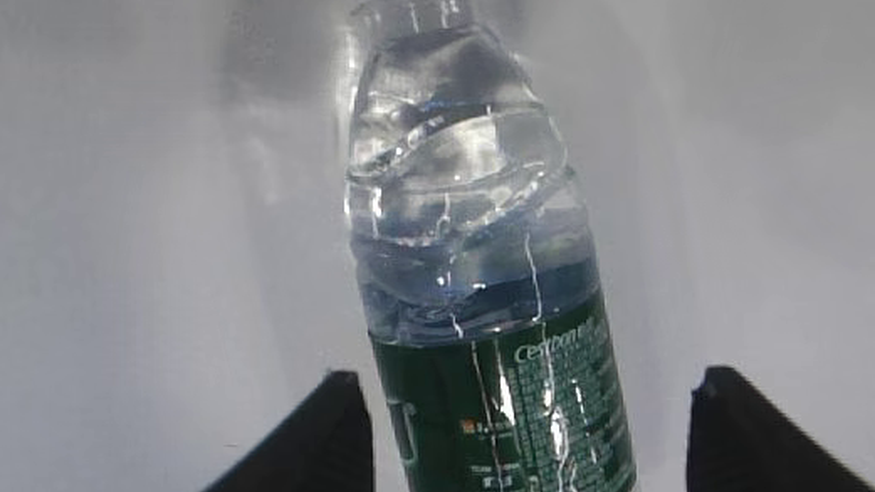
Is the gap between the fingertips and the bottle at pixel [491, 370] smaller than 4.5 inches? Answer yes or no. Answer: Yes.
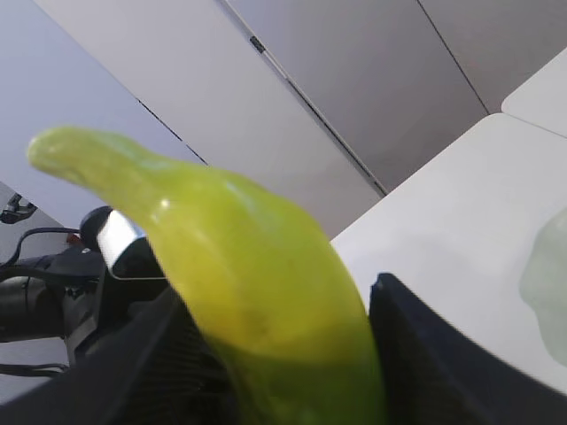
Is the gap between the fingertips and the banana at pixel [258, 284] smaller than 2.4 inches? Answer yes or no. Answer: Yes.
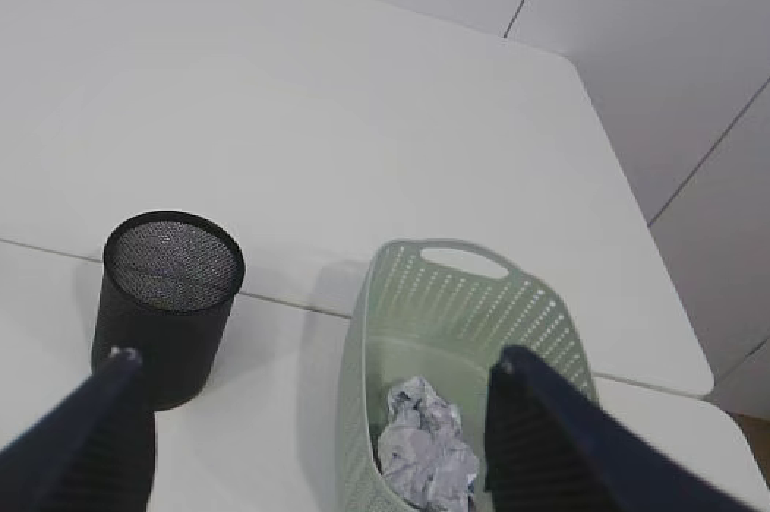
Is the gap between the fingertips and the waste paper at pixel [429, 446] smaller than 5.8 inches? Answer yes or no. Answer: No.
